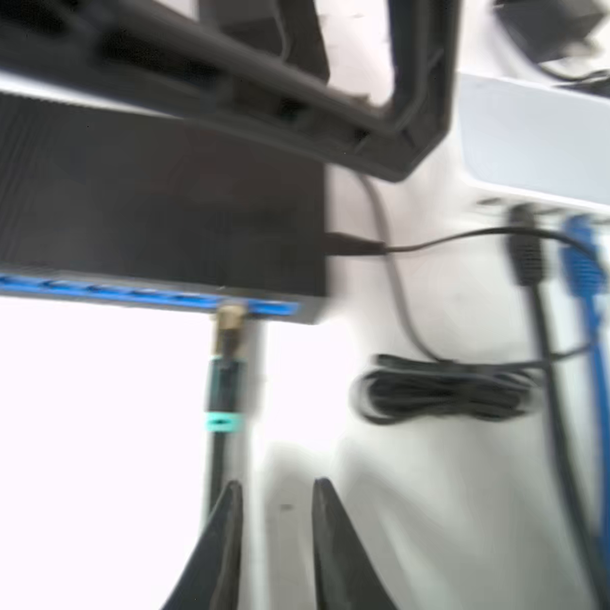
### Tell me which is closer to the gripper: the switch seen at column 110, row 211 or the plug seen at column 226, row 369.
The closer one is the plug.

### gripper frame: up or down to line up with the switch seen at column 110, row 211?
Shift up.

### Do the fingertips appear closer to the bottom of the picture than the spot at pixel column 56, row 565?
No.

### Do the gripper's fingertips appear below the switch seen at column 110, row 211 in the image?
Yes.

